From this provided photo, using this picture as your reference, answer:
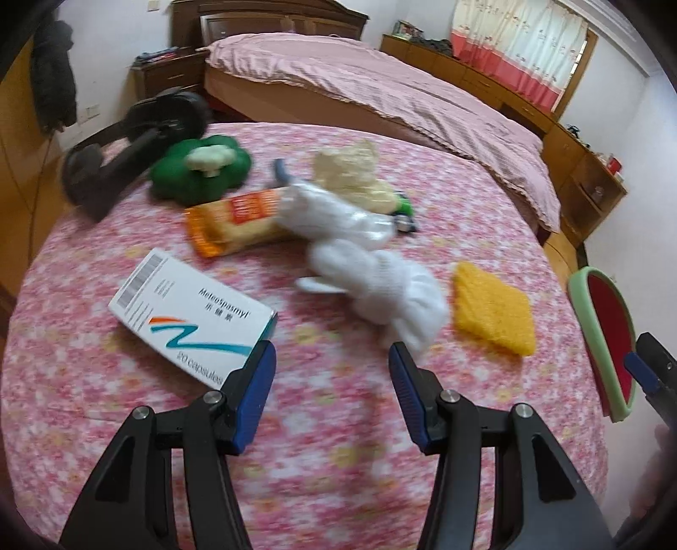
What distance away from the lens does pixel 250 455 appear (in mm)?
100

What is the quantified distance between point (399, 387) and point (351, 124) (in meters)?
0.927

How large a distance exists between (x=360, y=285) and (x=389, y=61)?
7.543ft

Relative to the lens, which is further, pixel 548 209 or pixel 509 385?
pixel 548 209

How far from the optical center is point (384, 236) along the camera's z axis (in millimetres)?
159

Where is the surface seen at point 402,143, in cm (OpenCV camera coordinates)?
(9.4, -19.1, 32.2)

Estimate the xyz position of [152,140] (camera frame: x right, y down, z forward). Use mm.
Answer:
(-163, -124, 164)

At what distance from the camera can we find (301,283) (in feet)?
0.462

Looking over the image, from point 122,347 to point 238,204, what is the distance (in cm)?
11.9

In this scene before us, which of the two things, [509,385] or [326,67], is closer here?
[509,385]

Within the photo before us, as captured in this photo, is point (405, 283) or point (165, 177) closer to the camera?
point (405, 283)

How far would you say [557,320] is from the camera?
0.631 feet

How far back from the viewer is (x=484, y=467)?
0.361 feet

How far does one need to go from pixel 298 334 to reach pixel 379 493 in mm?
100

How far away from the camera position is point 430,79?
4.613 feet

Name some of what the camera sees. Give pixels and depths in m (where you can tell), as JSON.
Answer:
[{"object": "floral tablecloth", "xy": [339, 444], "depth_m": 0.111}, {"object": "orange snack wrapper", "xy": [237, 220], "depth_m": 0.156}, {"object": "clear plastic wrap", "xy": [334, 212]}, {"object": "black stand", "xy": [127, 157], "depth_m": 0.150}, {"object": "small green toy", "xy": [404, 214], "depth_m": 0.205}, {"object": "crumpled white tissue", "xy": [381, 288], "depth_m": 0.128}]

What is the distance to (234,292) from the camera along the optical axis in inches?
4.79

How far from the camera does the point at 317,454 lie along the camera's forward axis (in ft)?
0.349
